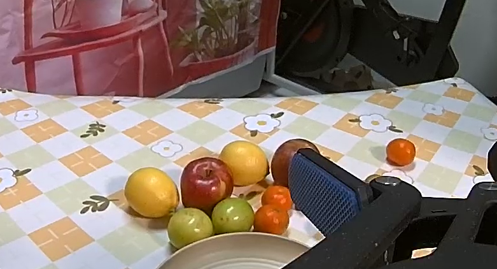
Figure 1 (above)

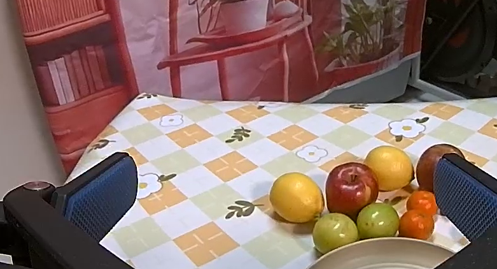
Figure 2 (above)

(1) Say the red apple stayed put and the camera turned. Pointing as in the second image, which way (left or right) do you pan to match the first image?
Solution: right
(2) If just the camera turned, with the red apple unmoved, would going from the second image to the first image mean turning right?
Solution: yes
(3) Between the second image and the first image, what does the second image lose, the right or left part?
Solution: right
